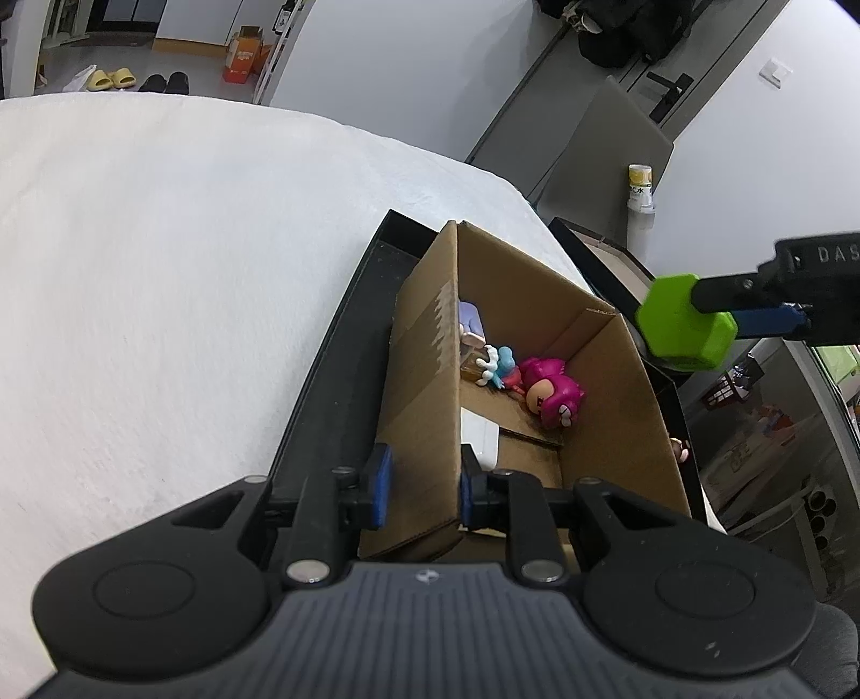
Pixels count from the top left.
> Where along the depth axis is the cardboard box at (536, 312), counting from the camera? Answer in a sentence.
Relative to the camera, the cardboard box at (536, 312) sits at a depth of 0.288 m.
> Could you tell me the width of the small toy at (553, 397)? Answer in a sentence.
The span of the small toy at (553, 397) from edge to edge is 0.038 m.
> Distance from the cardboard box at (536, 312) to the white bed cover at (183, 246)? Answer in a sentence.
A straight line from the white bed cover at (183, 246) to the cardboard box at (536, 312) would be 0.269 m long.
